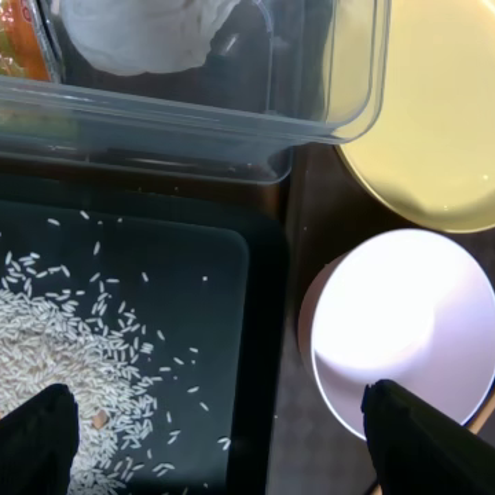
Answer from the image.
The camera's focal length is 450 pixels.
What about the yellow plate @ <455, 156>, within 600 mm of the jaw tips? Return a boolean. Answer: true
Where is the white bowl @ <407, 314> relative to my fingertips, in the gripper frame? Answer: 124 mm right, then 93 mm down, then 170 mm forward
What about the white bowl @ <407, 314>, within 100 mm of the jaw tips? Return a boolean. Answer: false
